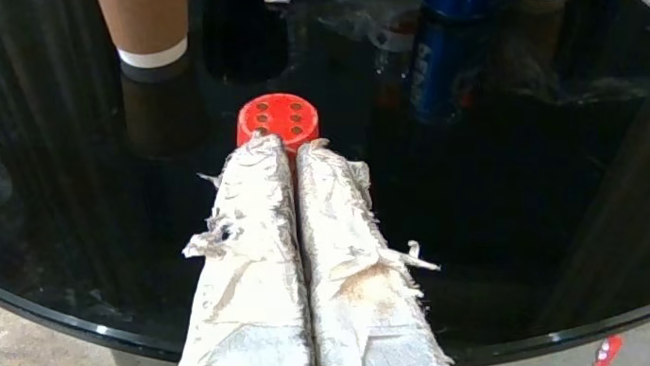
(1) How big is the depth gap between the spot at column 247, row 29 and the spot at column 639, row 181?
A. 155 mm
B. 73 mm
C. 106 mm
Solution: C. 106 mm
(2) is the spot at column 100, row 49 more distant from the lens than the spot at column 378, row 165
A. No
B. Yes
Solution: B. Yes
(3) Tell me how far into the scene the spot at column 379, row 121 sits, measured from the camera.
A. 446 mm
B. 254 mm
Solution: A. 446 mm
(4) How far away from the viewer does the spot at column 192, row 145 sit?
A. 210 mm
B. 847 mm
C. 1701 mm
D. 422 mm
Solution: D. 422 mm
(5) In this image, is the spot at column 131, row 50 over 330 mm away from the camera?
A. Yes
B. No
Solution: A. Yes
